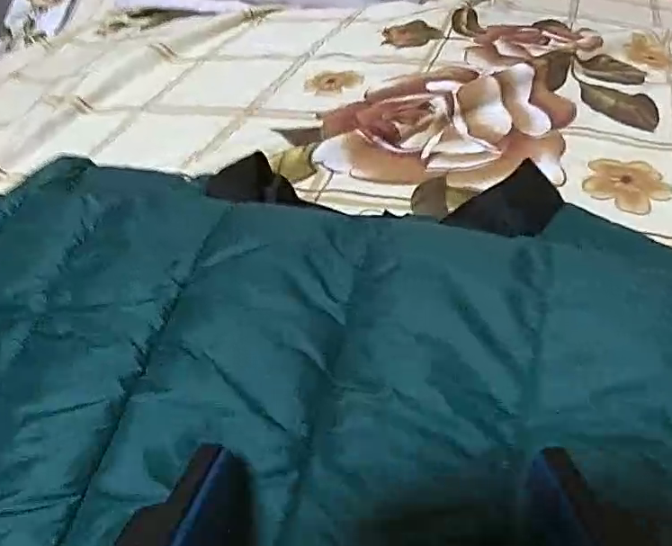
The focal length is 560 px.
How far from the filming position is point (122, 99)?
45.2 cm

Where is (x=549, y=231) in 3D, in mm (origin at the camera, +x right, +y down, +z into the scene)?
(86, -18, 212)

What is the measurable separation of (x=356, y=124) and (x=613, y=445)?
27.5 cm

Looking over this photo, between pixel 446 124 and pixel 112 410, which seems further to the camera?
pixel 446 124

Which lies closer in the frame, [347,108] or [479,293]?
[479,293]

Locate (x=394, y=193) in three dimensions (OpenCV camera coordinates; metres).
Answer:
(0.031, -0.043, 0.296)

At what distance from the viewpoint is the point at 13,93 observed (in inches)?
21.10

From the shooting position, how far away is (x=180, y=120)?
0.40 m

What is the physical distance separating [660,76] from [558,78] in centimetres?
9.3

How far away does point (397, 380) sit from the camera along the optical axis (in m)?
0.13

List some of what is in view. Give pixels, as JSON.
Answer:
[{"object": "jacket", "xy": [402, 346]}]

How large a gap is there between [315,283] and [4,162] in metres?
0.39

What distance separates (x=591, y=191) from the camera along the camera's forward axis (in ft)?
0.91

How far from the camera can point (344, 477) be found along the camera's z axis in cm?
12.0

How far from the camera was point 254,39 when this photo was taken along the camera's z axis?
0.50 metres

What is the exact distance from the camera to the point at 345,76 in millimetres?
408

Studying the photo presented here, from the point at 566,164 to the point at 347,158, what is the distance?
0.420ft

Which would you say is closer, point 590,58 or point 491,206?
point 491,206
